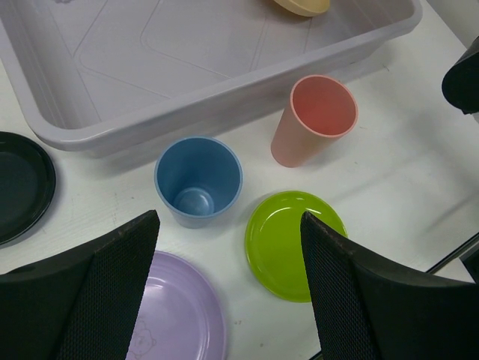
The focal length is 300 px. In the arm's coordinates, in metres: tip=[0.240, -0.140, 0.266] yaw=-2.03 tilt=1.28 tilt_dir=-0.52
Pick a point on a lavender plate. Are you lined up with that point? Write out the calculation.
Lavender plate: at (180, 325)
Where the gripper would land, going straight down: (198, 267)
Offset right in the picture ≈ -0.016 m
Offset up in the picture ≈ -0.067 m
Picture right, in the arm's axes = (cos(yaw), sin(yaw)) = (cos(-2.03), sin(-2.03)) = (-0.443, -0.896)
Picture up, in the arm's axes = (-sin(yaw), cos(yaw)) = (0.896, -0.443)
Move = offset right * picture right + offset up * picture up = -0.016 * (-0.443, -0.896) + (-0.067) * (0.896, -0.443) = (-0.053, 0.044) m
New position = tip + move = (0.240, -0.140) + (-0.053, 0.044) = (0.187, -0.096) m
Distance to move = sqrt((-0.053)^2 + 0.044^2) = 0.069 m
Lined up (within 0.02 m)? 0.069 >= 0.02, so no
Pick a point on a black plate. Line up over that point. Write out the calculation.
Black plate: at (27, 170)
Where the gripper would land, going straight down: (198, 267)
Offset right in the picture ≈ -0.226 m
Offset up in the picture ≈ 0.114 m
Picture right, in the arm's axes = (cos(yaw), sin(yaw)) = (cos(-2.03), sin(-2.03)) = (-0.443, -0.896)
Picture up, in the arm's axes = (-sin(yaw), cos(yaw)) = (0.896, -0.443)
Move = offset right * picture right + offset up * picture up = -0.226 * (-0.443, -0.896) + 0.114 * (0.896, -0.443) = (0.202, 0.152) m
New position = tip + move = (0.240, -0.140) + (0.202, 0.152) = (0.442, 0.012) m
Distance to move = sqrt(0.202^2 + 0.152^2) = 0.253 m
Lined up to begin with (within 0.02 m)? 0.253 >= 0.02, so no
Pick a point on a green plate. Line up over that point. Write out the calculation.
Green plate: at (273, 236)
Where the gripper would land, going straight down: (198, 267)
Offset right in the picture ≈ 0.103 m
Offset up in the picture ≈ 0.046 m
Picture right, in the arm's axes = (cos(yaw), sin(yaw)) = (cos(-2.03), sin(-2.03)) = (-0.443, -0.896)
Picture up, in the arm's axes = (-sin(yaw), cos(yaw)) = (0.896, -0.443)
Move = offset right * picture right + offset up * picture up = 0.103 * (-0.443, -0.896) + 0.046 * (0.896, -0.443) = (-0.004, -0.113) m
New position = tip + move = (0.240, -0.140) + (-0.004, -0.113) = (0.236, -0.253) m
Distance to move = sqrt((-0.004)^2 + (-0.113)^2) = 0.113 m
Lined up to begin with (within 0.02 m)? 0.113 >= 0.02, so no
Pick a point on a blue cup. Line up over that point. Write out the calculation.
Blue cup: at (198, 172)
Where the gripper would land, going straight down: (198, 267)
Offset right in the picture ≈ -0.008 m
Offset up in the picture ≈ 0.113 m
Picture right, in the arm's axes = (cos(yaw), sin(yaw)) = (cos(-2.03), sin(-2.03)) = (-0.443, -0.896)
Picture up, in the arm's axes = (-sin(yaw), cos(yaw)) = (0.896, -0.443)
Move = offset right * picture right + offset up * picture up = -0.008 * (-0.443, -0.896) + 0.113 * (0.896, -0.443) = (0.105, -0.043) m
New position = tip + move = (0.240, -0.140) + (0.105, -0.043) = (0.345, -0.183) m
Distance to move = sqrt(0.105^2 + (-0.043)^2) = 0.113 m
Lined up to begin with (within 0.02 m)? 0.113 >= 0.02, so no
